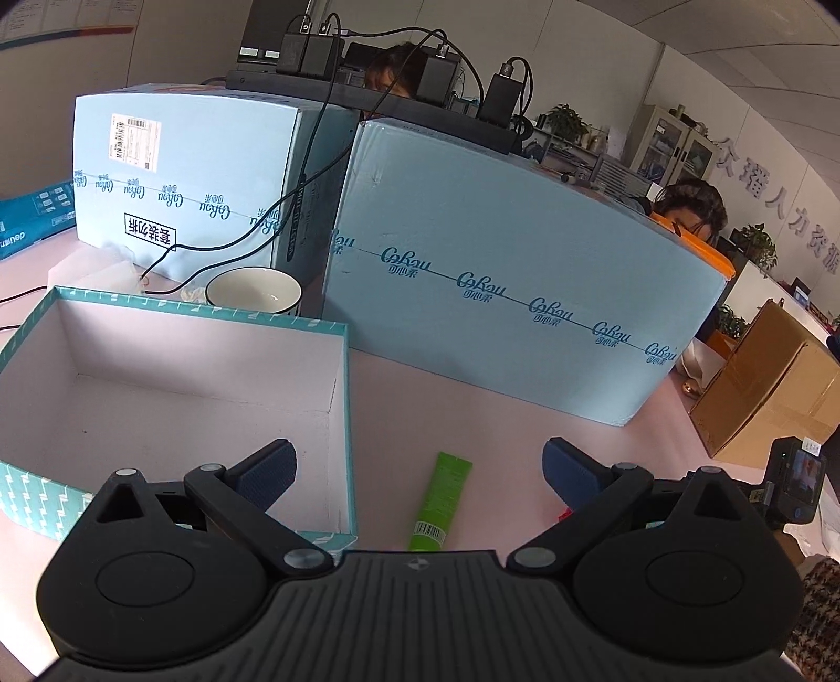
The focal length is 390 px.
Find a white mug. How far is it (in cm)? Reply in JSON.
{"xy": [254, 291], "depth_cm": 43.7}
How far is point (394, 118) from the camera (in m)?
0.407
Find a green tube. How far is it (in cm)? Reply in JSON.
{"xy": [441, 500], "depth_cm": 34.8}
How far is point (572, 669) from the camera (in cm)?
3.4
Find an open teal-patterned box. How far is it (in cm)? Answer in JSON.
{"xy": [174, 367], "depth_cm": 33.3}
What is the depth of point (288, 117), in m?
0.333
